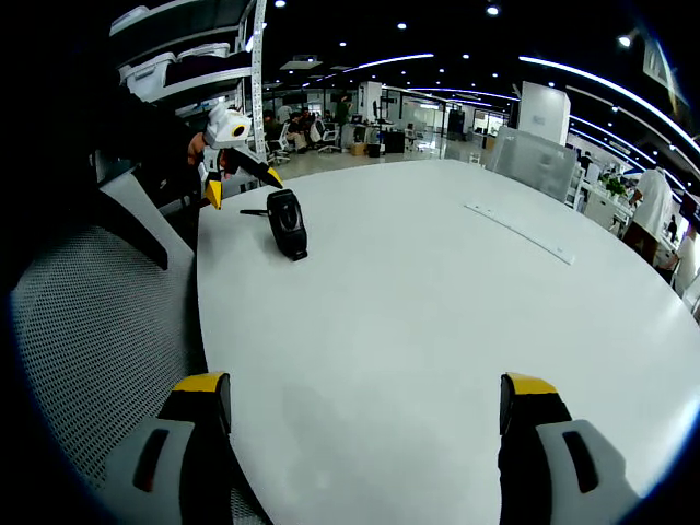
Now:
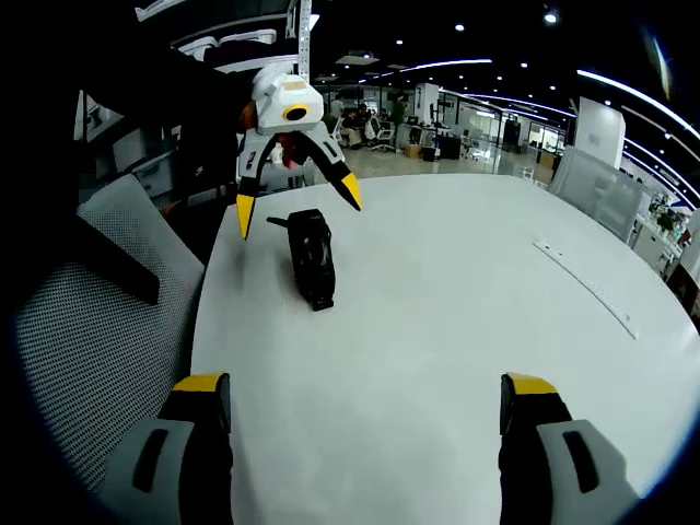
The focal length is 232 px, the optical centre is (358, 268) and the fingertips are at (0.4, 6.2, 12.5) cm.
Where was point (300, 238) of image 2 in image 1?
[280, 206]
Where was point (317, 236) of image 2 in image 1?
[292, 204]
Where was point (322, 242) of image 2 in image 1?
[295, 209]
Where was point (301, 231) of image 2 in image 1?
[280, 202]
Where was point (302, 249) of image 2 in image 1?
[282, 214]
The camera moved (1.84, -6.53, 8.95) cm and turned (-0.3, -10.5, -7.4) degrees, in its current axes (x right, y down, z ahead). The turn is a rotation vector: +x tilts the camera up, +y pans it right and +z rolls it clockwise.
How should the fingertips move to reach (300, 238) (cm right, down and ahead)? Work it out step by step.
Same point in image 1: (280, 206)
Lens distortion: too large to triangulate
Estimated depth: about 24.0 cm
Right of the camera: about -6.2 cm
Down from the camera: about -3.1 cm
From the fingertips = (right, down, depth) - fingertips = (-6.2, -3.1, 24.0) - (0.4, 6.2, 12.5) = (-6.6, -9.3, 11.5) cm
Would the fingertips close on that exact spot? no
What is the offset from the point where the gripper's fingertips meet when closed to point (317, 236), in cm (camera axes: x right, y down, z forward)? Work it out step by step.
Same point in image 1: (292, 204)
Lens distortion: too large to triangulate
Estimated depth: about 24.3 cm
Right of the camera = (x - centre x) * depth / focal length = (317 - 358) * 24.3 / 232 = -4.3 cm
Down from the camera = (y - centre y) * depth / focal length = (236 - 268) * 24.3 / 232 = -3.4 cm
From the fingertips = (right, down, depth) - fingertips = (-4.3, -3.4, 24.3) - (0.4, 6.2, 12.5) = (-4.7, -9.6, 11.8) cm
Would the fingertips close on that exact spot? no
